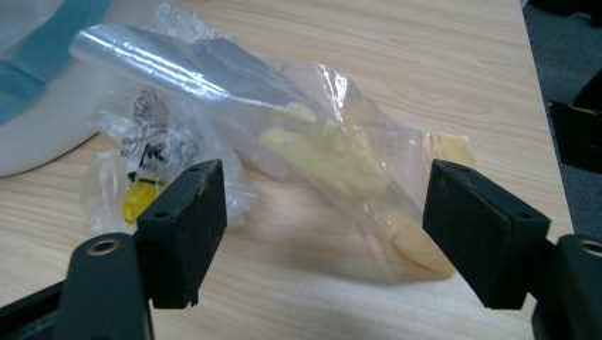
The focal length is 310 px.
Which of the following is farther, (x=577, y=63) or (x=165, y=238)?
(x=577, y=63)

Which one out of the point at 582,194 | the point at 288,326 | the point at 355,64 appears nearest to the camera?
the point at 288,326

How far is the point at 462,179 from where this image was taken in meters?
0.085

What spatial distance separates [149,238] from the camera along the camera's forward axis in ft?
0.221

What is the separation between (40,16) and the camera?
0.121 metres

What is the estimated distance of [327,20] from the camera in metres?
0.279

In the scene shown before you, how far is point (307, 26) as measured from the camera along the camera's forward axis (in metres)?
0.271

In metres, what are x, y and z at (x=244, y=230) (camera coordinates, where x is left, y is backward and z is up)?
(0.029, -0.160, -0.031)

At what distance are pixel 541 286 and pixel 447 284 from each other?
9.0 centimetres

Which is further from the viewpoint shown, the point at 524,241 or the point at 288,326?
the point at 288,326

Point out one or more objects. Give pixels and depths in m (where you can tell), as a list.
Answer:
- plastic wrapper [320,150]: 0.100 m
- crumpled clear wrapper [152,135]

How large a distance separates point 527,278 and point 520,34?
0.301m

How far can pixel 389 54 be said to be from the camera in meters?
0.254

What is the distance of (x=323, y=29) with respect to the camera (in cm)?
27.0

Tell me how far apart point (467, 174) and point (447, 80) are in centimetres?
17.9

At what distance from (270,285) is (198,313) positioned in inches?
1.33

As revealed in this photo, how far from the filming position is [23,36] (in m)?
0.122

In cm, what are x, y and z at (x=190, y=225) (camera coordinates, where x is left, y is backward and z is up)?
(2.6, -7.5, -1.4)
